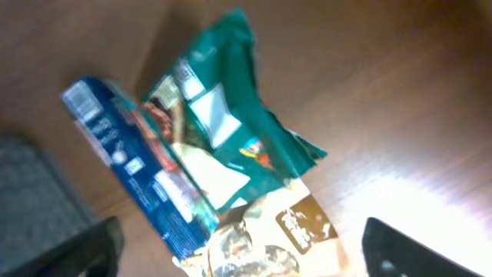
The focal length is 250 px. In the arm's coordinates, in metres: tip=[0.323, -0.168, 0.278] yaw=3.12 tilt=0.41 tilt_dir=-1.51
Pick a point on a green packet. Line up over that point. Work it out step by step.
Green packet: at (243, 156)
Going straight down, the gripper lands at: (250, 163)
Gap right in the image ~ -0.008 m
Gap up in the image ~ 0.009 m
Image right, in the arm's axes = (cos(yaw), sin(yaw)) = (cos(3.12), sin(3.12)) = (-1.000, 0.022)
Image up, in the arm's axes = (-sin(yaw), cos(yaw)) = (-0.022, -1.000)
Move = gap right * image right + gap up * image up = -0.008 * (-1.000, 0.022) + 0.009 * (-0.022, -1.000) = (0.008, -0.009) m
New position = tip + move = (0.323, -0.168) + (0.008, -0.009) = (0.331, -0.177) m
Distance to move = sqrt(0.008**2 + (-0.009)**2) = 0.012 m
Already lined up (within 0.02 m)? 0.012 < 0.02, so yes
